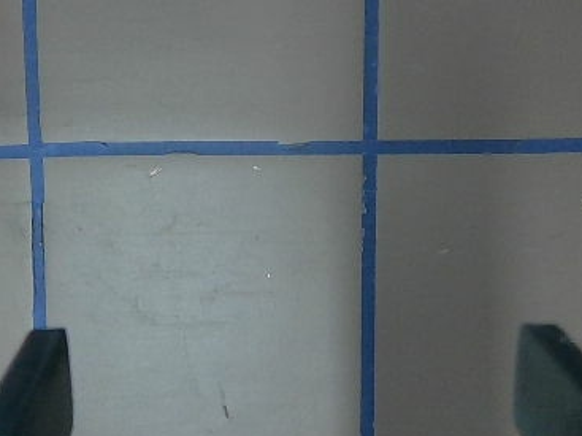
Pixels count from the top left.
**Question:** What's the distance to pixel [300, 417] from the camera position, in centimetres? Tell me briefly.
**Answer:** The range from the camera to pixel [300, 417] is 55.4 cm.

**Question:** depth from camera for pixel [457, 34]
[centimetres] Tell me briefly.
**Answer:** The depth at pixel [457, 34] is 50.6 cm.

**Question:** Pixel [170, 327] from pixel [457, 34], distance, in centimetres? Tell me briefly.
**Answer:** Pixel [170, 327] and pixel [457, 34] are 29.0 cm apart.

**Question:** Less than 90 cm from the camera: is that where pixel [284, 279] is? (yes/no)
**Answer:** Yes.

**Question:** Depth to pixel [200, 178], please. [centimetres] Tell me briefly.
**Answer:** Pixel [200, 178] appears at a camera distance of 52.6 cm.

